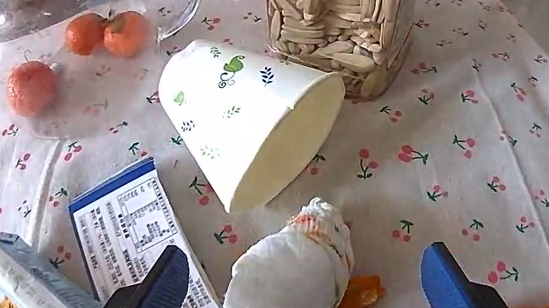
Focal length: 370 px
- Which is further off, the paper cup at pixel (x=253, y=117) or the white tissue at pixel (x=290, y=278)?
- The paper cup.
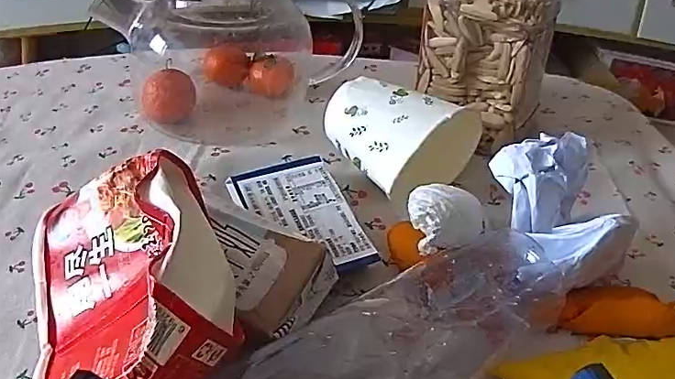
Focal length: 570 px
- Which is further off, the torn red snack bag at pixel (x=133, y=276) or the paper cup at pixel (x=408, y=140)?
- The paper cup.
